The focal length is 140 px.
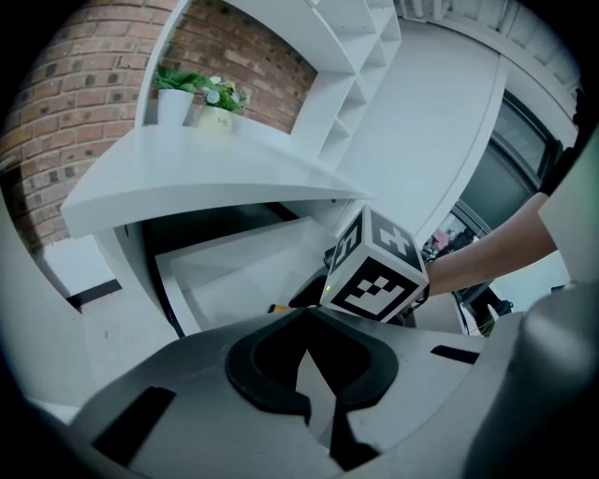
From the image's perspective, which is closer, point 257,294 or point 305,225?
point 257,294

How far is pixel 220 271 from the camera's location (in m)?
0.207

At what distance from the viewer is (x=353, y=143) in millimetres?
878

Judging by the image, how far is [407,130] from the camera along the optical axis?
28.72 inches

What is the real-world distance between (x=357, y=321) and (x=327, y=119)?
821 mm

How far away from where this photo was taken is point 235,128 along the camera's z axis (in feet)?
1.578

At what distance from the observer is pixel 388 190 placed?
0.920 meters

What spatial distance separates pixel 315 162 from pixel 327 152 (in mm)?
290

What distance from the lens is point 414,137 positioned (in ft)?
2.408

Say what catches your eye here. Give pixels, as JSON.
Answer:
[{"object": "brick wall", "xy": [56, 123]}, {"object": "bare forearm", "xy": [496, 244]}]

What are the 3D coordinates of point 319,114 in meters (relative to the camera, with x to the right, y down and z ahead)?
(0.087, -0.638, 0.589)

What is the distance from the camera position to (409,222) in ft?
3.078

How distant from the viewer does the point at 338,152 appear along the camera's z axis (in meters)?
0.844

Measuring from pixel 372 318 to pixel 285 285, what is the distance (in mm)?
185

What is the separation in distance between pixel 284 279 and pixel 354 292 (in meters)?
0.196

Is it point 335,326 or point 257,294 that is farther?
point 257,294

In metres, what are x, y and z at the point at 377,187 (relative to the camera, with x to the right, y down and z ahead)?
(0.552, -0.373, 0.939)

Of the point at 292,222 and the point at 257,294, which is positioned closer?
the point at 257,294
